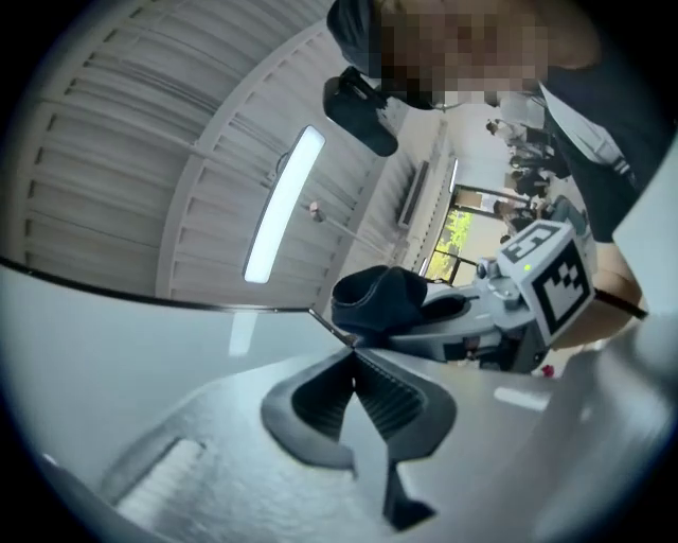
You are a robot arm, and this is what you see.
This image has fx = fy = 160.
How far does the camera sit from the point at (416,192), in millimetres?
2378 mm
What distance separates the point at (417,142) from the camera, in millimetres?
2313 mm
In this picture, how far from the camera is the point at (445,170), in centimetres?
381.9 cm
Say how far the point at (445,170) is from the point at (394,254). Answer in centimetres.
346.7 cm
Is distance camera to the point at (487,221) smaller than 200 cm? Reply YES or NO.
NO
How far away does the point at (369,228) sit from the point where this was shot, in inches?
88.1 in
